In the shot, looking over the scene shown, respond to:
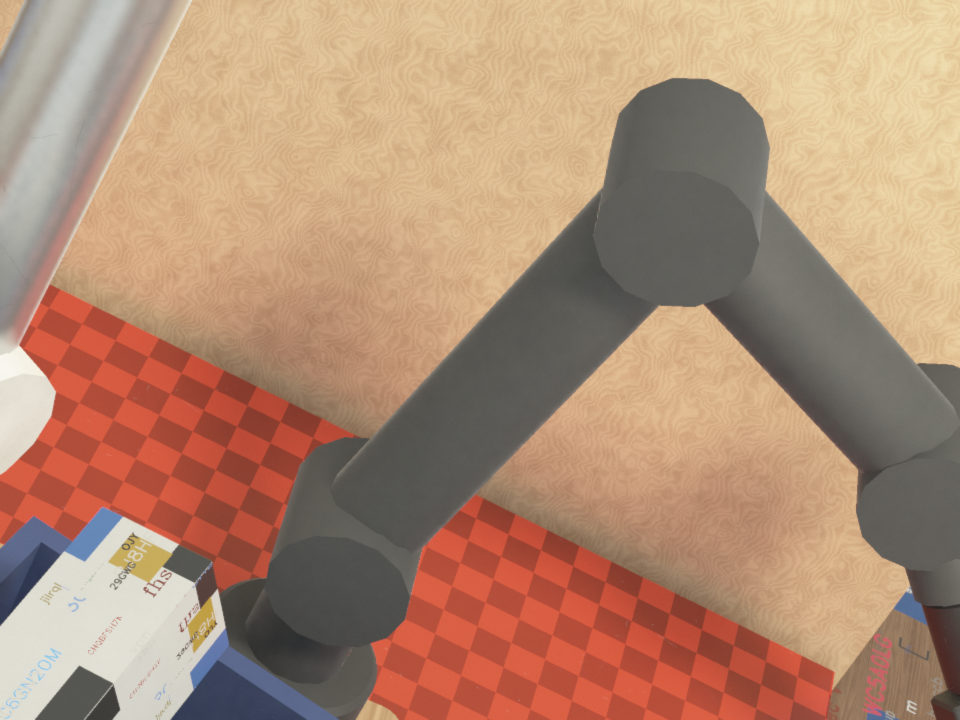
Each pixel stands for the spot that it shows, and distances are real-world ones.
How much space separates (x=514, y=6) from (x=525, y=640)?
0.39 metres

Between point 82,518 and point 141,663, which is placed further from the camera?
point 82,518

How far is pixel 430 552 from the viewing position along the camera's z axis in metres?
1.72

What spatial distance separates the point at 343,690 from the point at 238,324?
0.31m

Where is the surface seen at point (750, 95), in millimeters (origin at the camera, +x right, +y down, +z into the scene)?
(155, -152, 1592)

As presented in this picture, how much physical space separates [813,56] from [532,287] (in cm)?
28.6

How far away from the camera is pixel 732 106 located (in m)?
1.35

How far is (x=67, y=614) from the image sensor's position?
132.7cm

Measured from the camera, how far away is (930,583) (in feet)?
4.94

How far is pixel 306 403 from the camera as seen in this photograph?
1788 mm

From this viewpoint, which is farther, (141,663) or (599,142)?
(599,142)

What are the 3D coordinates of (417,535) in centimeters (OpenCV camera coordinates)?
(-3.3, 9.3, 146.9)

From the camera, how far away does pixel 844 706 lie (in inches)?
128.91

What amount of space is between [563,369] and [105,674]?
27.3 cm

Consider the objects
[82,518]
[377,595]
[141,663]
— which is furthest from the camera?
[82,518]

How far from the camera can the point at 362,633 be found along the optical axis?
149.2 centimetres

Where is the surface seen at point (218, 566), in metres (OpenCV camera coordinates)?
(-0.154, 0.122, 1.635)

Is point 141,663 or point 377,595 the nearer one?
point 141,663

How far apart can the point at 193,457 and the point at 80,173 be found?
1.180 feet

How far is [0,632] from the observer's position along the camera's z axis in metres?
1.32

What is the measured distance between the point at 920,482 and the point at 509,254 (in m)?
0.34

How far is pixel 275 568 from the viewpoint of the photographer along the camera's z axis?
4.833 feet

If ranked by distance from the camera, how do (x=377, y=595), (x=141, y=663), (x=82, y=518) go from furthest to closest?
(x=82, y=518), (x=377, y=595), (x=141, y=663)
